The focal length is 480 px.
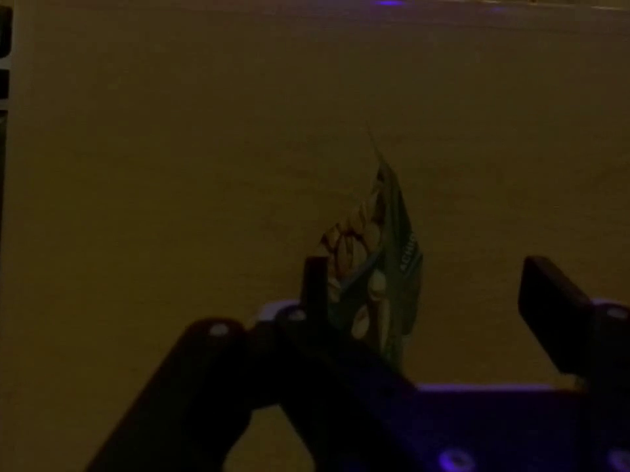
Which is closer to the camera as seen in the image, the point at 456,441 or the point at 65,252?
the point at 456,441

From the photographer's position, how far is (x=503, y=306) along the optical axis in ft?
1.070

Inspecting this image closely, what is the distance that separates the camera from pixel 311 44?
336 millimetres

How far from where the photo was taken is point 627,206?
0.324 meters

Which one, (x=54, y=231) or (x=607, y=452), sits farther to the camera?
(x=54, y=231)

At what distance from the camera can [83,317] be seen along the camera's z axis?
0.338 metres

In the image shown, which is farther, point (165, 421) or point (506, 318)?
point (506, 318)

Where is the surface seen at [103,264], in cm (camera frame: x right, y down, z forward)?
(-14.5, 2.0, 33.9)

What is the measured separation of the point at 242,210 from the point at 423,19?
7.22 inches

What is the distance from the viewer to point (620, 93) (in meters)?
0.326

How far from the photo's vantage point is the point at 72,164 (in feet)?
1.122

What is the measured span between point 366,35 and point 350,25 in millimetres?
13

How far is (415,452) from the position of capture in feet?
0.228

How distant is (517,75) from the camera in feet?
1.079

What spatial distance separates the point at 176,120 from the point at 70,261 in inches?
4.79

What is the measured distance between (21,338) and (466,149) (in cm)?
33.2

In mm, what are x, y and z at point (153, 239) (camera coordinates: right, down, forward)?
(-111, 2, 338)

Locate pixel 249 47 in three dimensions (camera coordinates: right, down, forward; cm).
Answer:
(-4.5, -13.1, 33.8)

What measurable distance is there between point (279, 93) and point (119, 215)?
13.8 centimetres

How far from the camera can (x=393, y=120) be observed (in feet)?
1.089
